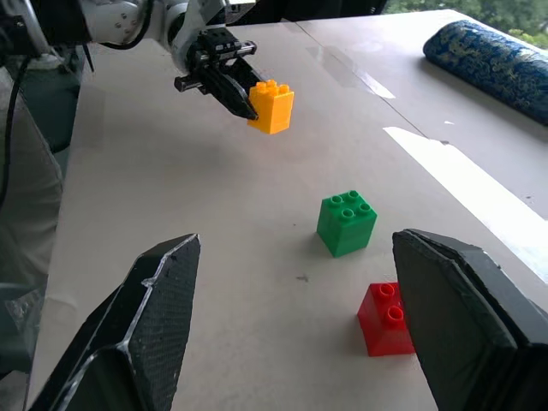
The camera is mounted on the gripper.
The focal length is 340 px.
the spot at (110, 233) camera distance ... 10.7 inches
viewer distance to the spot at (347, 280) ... 9.7 inches
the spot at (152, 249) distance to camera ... 3.3 inches
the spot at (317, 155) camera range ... 13.6 inches
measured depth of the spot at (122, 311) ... 2.5 inches
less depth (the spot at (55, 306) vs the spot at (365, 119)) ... the spot at (55, 306)
